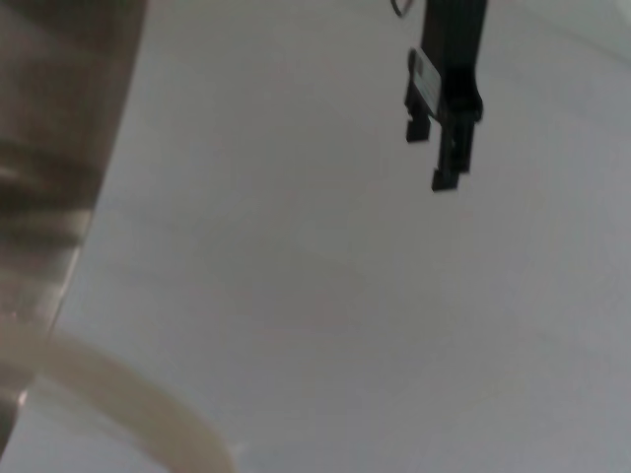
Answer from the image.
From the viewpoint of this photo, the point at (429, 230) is 0.516 m away.
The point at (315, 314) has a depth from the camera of 0.480 m.
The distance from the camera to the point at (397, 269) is 0.503 m.
